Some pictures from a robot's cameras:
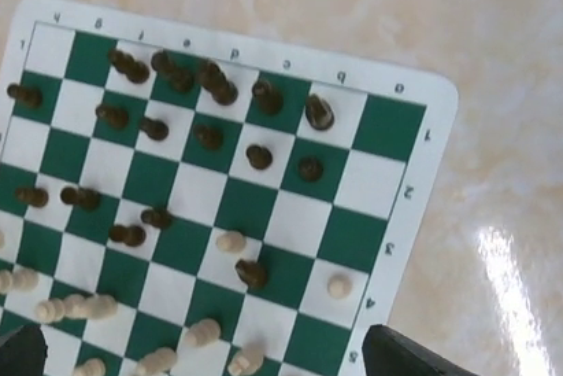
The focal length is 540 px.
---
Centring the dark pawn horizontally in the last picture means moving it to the right.
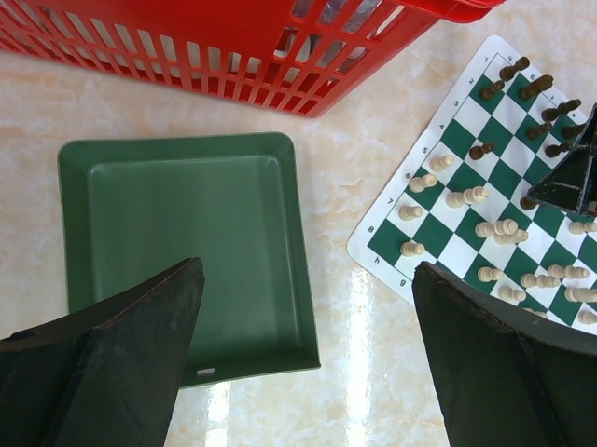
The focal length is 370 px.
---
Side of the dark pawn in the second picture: right.
